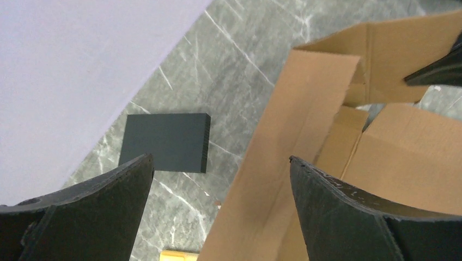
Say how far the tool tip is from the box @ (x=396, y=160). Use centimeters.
That's about 29.8 cm.
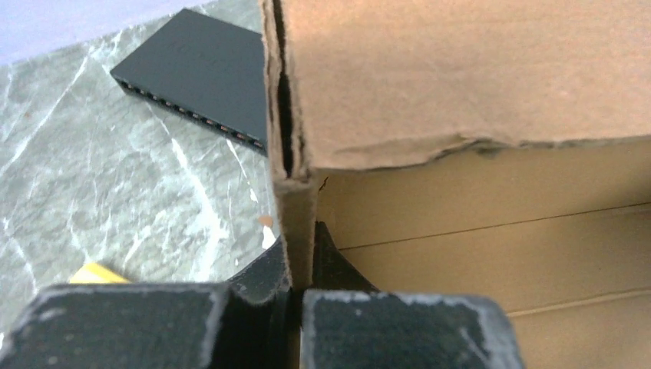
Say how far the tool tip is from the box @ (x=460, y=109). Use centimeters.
That's about 9.6 cm.
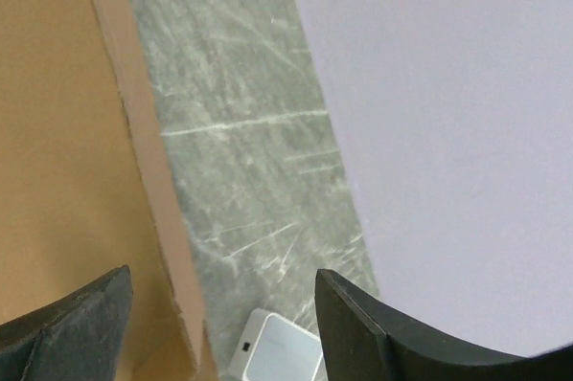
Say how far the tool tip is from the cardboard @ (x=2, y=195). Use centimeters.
That's about 13.4 cm.
